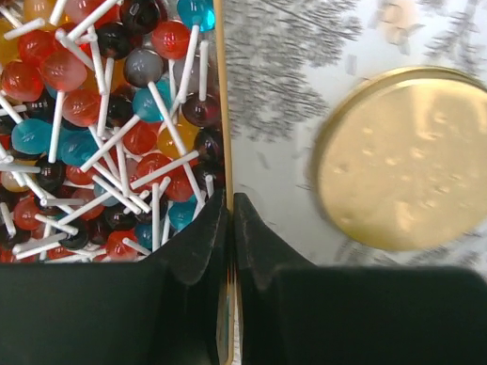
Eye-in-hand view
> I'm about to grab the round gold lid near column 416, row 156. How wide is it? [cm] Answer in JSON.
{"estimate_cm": 8.4}
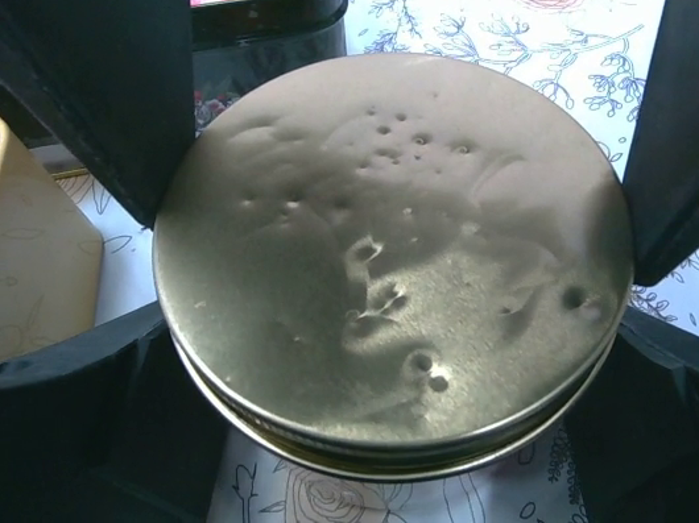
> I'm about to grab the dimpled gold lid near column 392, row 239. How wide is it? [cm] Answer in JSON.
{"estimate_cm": 7.7}
